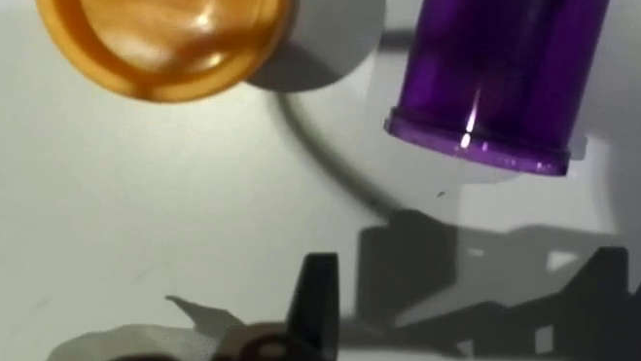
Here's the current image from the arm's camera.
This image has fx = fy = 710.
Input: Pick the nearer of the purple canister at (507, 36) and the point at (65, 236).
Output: Going with the purple canister at (507, 36).
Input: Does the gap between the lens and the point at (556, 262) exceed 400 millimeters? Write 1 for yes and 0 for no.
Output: 0
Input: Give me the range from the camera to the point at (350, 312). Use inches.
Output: The depth is 8.3 inches.
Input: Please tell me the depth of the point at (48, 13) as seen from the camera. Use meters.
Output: The point at (48, 13) sits about 0.151 meters away.
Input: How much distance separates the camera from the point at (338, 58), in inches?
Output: Roughly 7.8 inches.
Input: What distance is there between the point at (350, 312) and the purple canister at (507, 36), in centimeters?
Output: That's roughly 9.8 centimeters.
